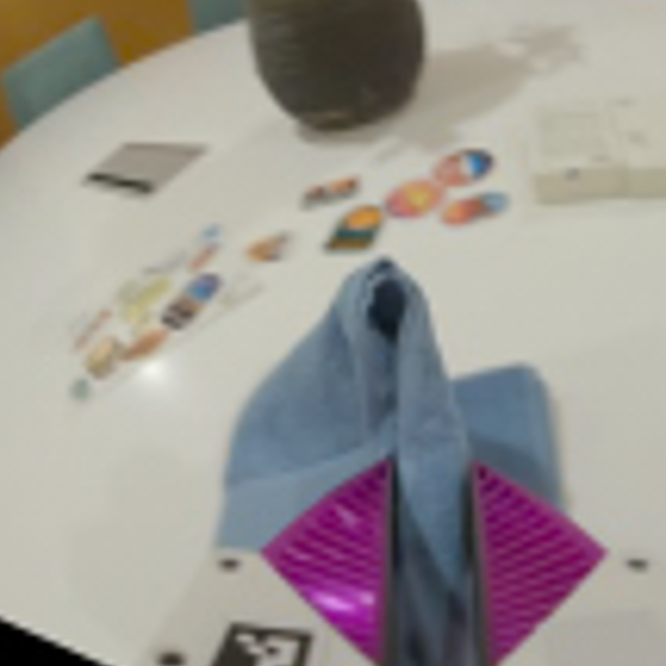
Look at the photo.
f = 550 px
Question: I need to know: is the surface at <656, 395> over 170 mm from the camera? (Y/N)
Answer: Y

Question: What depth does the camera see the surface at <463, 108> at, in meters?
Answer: 0.534 m

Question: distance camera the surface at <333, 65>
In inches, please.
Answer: 20.0 in

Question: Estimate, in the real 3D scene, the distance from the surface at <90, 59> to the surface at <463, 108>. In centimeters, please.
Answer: 175.4 cm

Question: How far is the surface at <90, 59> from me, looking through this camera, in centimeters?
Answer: 170.0 cm

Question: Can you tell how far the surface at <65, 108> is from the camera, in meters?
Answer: 1.561 m

